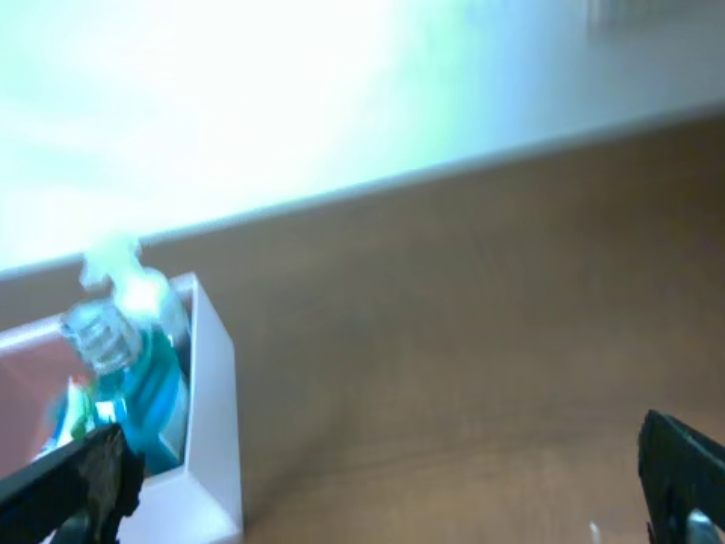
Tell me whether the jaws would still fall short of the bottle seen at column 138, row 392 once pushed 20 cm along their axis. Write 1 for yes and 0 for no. 0
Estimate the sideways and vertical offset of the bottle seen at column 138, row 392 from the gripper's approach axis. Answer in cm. left by 13.3, down by 11.2
